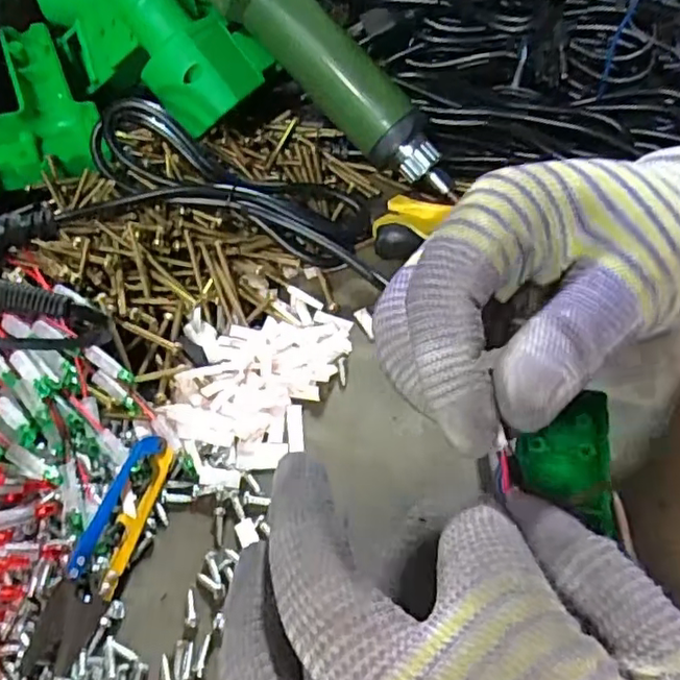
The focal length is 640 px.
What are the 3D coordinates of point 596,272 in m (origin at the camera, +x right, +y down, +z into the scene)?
(0.075, -0.020, 0.192)

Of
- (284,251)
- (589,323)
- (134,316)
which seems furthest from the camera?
(284,251)

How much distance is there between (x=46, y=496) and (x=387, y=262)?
217 millimetres

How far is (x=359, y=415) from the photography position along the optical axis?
1.004ft

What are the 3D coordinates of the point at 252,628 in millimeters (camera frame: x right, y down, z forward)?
(-22, 72, 162)

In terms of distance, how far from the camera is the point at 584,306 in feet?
0.618

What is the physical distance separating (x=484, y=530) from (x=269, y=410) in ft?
0.509

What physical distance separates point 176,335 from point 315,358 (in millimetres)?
73

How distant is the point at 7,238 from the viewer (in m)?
0.320

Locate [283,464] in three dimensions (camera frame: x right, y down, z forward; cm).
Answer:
(-1.7, 3.6, 18.8)

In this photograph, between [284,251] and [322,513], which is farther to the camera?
[284,251]

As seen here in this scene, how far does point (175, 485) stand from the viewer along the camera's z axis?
0.937 ft

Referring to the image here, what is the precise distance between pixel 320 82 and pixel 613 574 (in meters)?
0.302

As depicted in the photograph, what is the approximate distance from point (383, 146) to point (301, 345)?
0.127m

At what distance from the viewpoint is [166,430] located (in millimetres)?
291

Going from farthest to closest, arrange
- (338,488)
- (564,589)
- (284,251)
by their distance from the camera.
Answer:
1. (284,251)
2. (338,488)
3. (564,589)

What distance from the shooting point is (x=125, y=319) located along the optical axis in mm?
317

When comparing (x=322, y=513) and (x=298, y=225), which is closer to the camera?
(x=322, y=513)

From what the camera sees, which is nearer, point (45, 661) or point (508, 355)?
point (508, 355)

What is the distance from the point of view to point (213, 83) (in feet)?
1.178

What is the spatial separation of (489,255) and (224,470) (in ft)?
0.522

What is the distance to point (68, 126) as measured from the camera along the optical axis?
40.6 centimetres

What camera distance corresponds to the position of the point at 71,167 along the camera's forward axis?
0.383 metres
